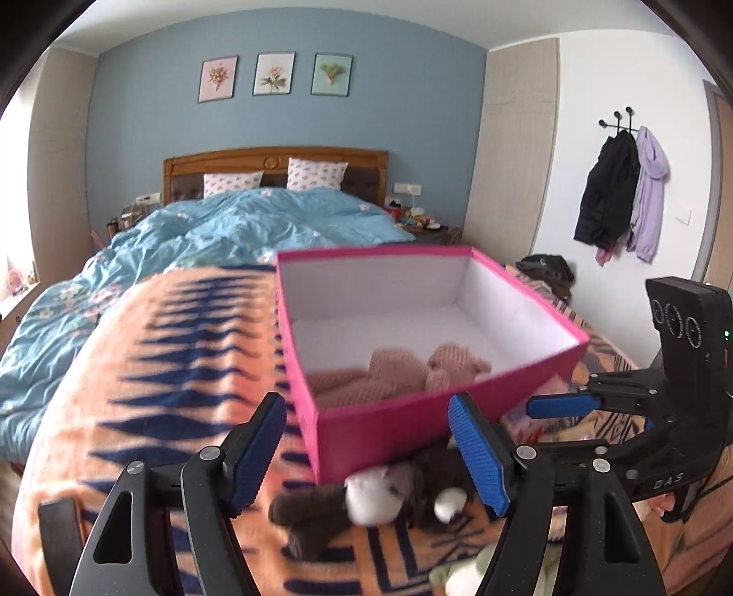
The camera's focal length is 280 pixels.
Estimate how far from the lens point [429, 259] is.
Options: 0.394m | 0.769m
0.394m
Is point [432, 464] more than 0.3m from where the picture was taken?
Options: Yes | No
No
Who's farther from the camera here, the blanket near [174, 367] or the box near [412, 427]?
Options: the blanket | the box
the blanket
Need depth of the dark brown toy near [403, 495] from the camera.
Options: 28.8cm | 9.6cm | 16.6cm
16.6cm
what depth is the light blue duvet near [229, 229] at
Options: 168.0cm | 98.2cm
98.2cm
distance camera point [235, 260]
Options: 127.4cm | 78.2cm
78.2cm
